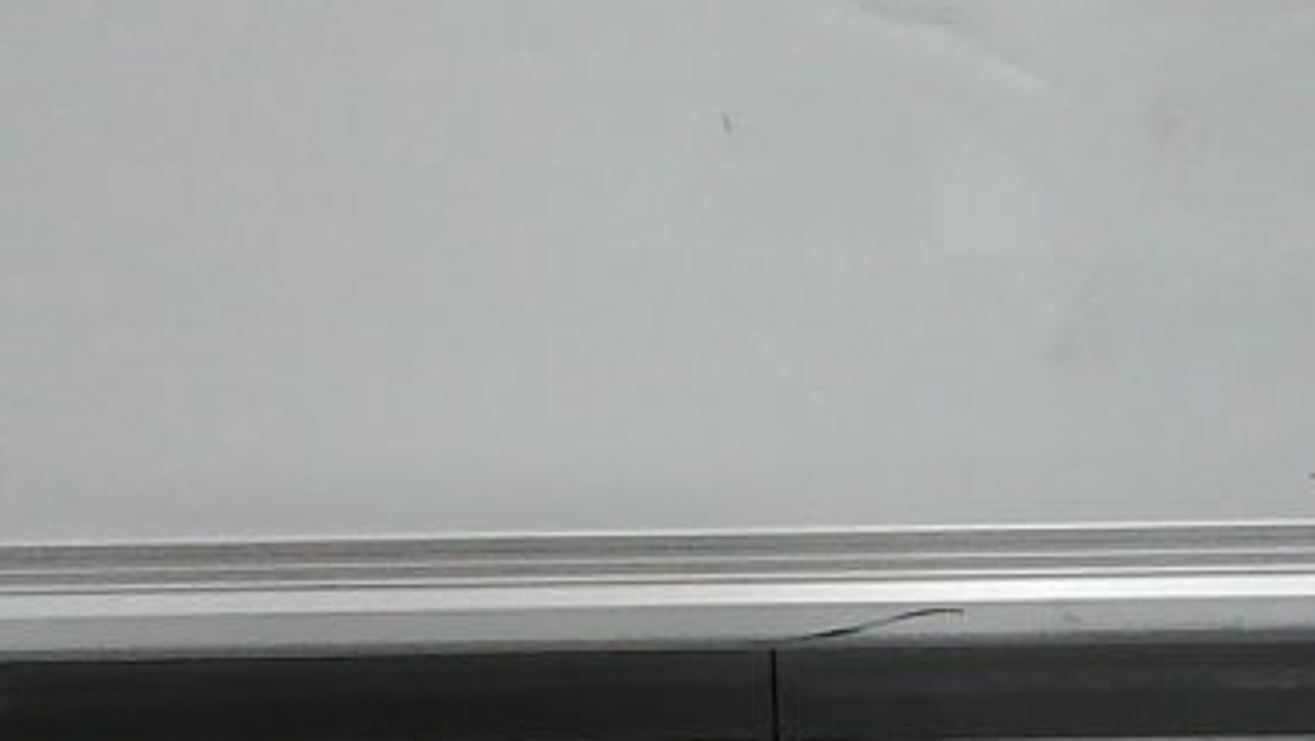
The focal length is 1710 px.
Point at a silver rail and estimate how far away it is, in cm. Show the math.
Location: (833, 586)
Edges: (830, 532), (832, 637)
Span in the image = √((832 − 830)² + (637 − 532)²) = 105 px
Real span ≈ 1.6 cm
Depth = focal length × real span / span in the image = 1710 × 1.6 / 105 = 26.1 cm
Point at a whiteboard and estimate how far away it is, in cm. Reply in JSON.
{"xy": [767, 123], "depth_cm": 22.1}
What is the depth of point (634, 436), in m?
0.25
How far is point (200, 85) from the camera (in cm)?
21.8
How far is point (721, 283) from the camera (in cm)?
23.4
